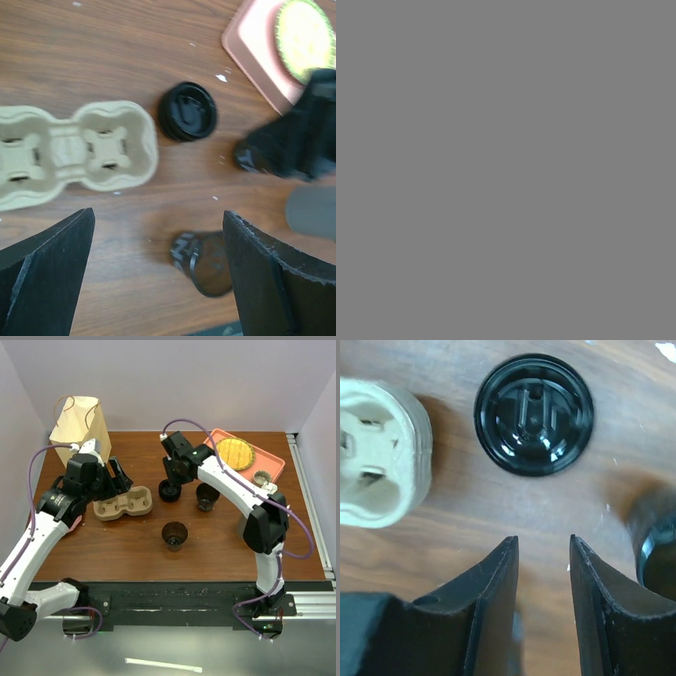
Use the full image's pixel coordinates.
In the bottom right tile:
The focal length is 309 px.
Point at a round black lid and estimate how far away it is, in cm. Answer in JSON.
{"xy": [533, 412], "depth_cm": 24.4}
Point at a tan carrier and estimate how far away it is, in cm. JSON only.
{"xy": [355, 452], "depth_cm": 25.5}
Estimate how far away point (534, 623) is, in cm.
33.9
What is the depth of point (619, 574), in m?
0.096
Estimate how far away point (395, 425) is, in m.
0.247
